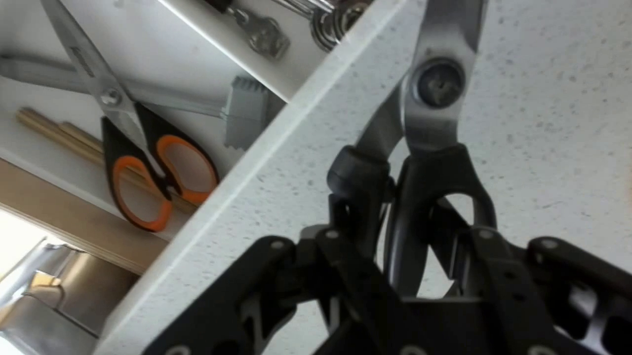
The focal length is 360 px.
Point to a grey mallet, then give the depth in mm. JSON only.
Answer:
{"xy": [246, 113], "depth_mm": 308}

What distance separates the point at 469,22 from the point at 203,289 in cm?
22.0

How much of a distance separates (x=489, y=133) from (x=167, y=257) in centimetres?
21.9

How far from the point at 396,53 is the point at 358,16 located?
95 mm

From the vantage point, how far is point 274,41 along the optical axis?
30.3 centimetres

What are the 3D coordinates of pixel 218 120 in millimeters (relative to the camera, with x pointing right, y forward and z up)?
(-92, 335, 54)

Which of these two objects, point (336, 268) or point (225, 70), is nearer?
point (336, 268)

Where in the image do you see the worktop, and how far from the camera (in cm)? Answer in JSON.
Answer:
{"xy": [557, 148], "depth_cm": 21.8}

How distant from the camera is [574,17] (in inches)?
6.98

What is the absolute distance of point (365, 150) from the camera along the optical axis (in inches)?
6.18

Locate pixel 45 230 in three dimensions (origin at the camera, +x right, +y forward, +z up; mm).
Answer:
(-219, 291, -42)

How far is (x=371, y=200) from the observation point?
0.152m

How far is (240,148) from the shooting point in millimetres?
349

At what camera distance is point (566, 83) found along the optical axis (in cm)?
19.6

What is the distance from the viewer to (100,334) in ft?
0.957

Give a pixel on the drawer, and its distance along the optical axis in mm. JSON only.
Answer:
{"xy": [74, 216], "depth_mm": 308}

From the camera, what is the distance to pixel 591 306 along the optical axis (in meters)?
0.108

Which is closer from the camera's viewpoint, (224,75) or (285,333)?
(285,333)

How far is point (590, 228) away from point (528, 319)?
235 millimetres

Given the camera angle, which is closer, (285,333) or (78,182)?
(285,333)
